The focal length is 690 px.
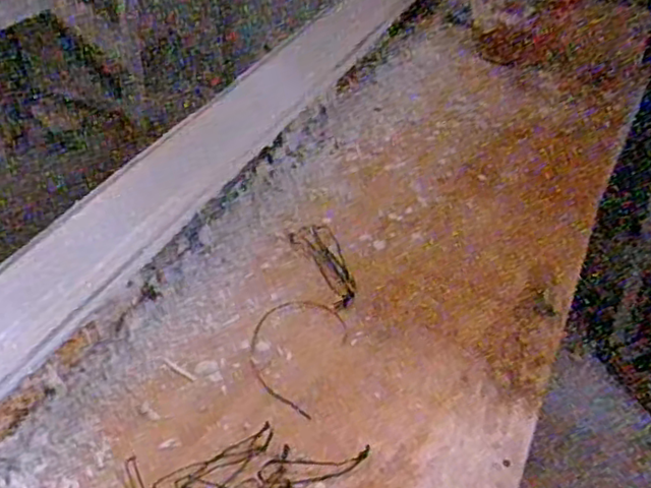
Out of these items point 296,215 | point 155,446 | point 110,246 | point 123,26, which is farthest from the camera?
point 123,26

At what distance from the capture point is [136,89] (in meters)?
1.991

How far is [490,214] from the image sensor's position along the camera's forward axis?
2.974 ft

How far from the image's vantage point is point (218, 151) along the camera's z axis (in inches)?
37.84

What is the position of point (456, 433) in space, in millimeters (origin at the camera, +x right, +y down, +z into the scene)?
(130, 189, 686)

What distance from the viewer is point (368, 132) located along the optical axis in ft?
3.527

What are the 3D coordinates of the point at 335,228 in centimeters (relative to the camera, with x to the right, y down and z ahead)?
(1.3, -2.1, 90.6)

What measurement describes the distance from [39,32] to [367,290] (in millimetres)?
1396

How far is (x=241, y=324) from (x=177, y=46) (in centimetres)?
142.2

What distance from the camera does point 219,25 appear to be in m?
1.984

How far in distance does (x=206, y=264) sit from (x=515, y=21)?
0.683m

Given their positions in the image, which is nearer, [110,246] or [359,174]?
[110,246]

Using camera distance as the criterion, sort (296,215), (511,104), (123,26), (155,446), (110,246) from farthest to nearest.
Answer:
(123,26) > (511,104) > (296,215) > (110,246) > (155,446)

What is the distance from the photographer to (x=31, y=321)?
688mm

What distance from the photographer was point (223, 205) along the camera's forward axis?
0.904m

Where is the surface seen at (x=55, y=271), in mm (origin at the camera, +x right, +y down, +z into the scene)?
(-290, 30, 739)

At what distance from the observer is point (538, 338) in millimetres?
775

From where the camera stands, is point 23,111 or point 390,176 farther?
point 23,111

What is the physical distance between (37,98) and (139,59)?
1.191 feet

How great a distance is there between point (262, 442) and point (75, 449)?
17.4cm

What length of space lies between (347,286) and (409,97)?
18.19 inches

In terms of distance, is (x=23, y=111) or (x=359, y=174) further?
(x=23, y=111)

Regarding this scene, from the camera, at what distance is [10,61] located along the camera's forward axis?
6.166 ft
